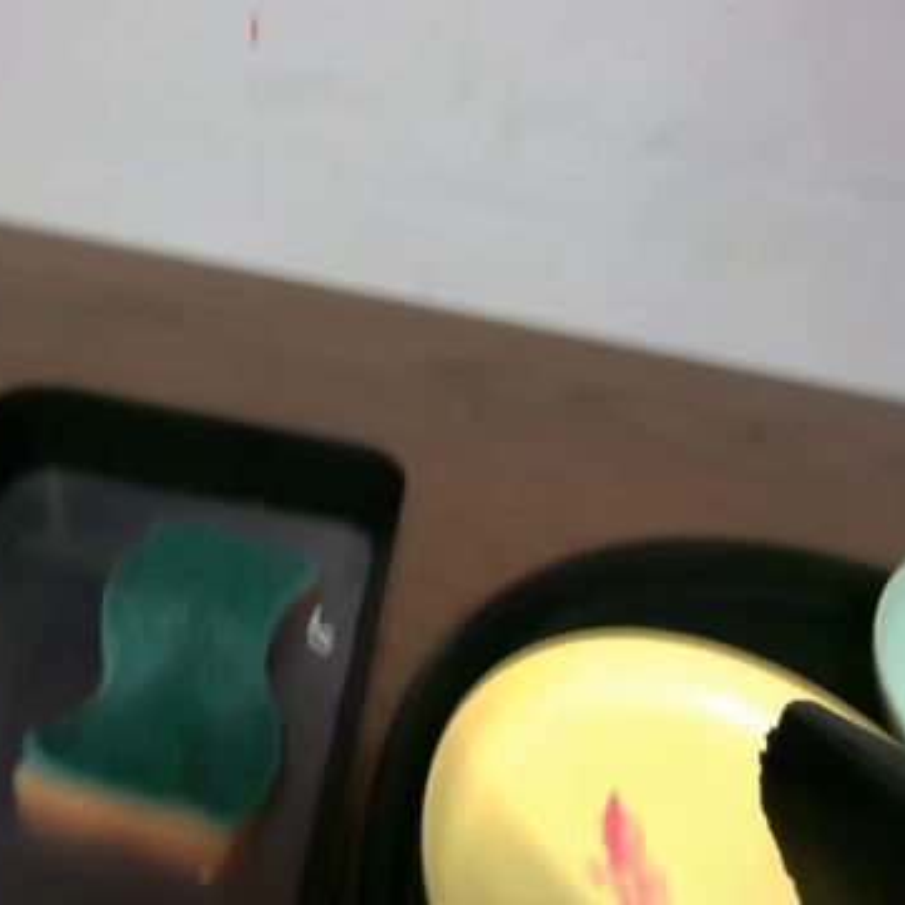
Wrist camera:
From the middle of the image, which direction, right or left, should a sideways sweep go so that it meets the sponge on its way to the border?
Left.
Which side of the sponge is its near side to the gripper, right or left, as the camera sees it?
Right.
